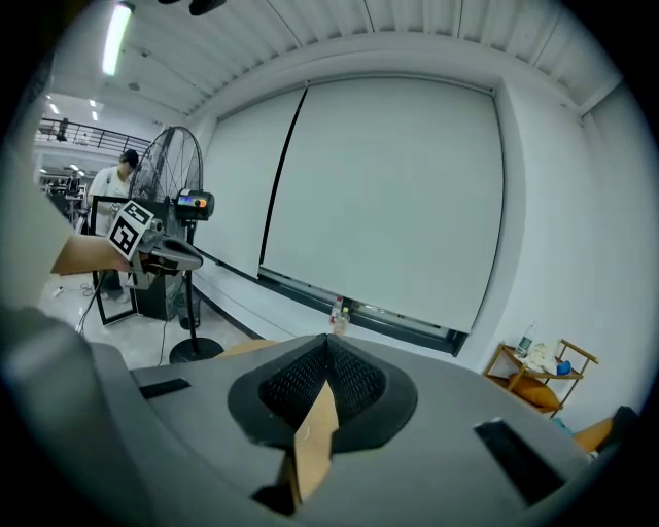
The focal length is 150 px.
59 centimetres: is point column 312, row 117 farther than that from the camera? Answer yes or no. Yes.
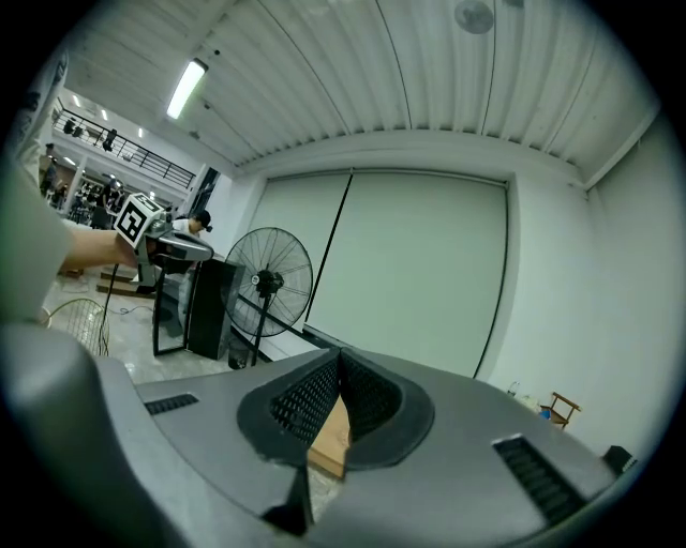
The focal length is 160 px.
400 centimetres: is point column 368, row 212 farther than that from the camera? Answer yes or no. No.
